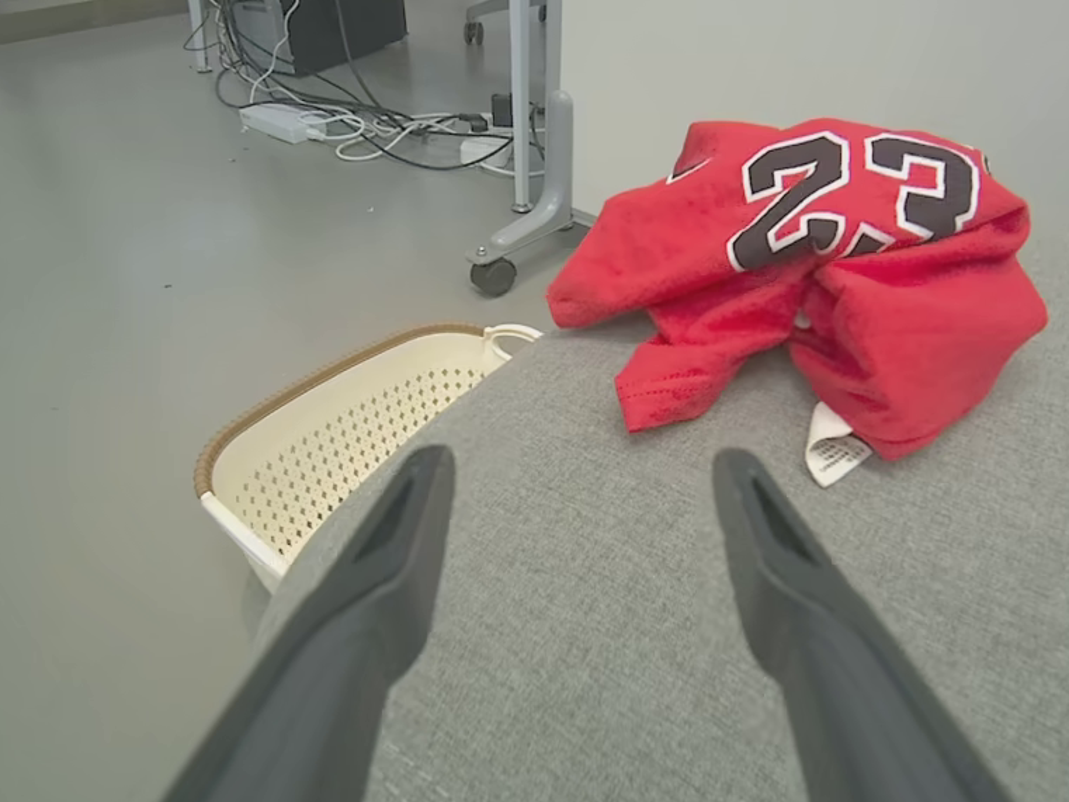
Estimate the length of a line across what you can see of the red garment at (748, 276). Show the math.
Actual size ≈ 18.8 cm
Endpoints: (571, 257), (1044, 309)
Apparent size = sqrt((1044 - 571)^2 + (309 - 257)^2) = 476 px
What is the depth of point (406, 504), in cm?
9.0
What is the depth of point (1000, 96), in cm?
66.0
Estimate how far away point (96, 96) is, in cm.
158.6
